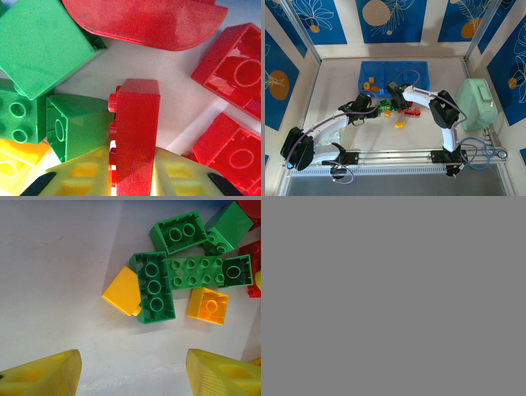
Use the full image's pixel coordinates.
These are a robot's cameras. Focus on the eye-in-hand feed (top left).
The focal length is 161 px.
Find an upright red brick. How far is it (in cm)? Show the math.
Pixel: (134, 122)
Opposite edges: (109, 137), (156, 137)
Size in pixels = 156 - 109 = 47 px
Physical size ~ 2.2 cm
Distance from the camera = focal length * physical size / size in pixels = 161 * 2.2 / 47 = 7.5 cm
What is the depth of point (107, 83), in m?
0.100
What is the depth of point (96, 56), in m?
0.083
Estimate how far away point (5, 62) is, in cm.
6.7
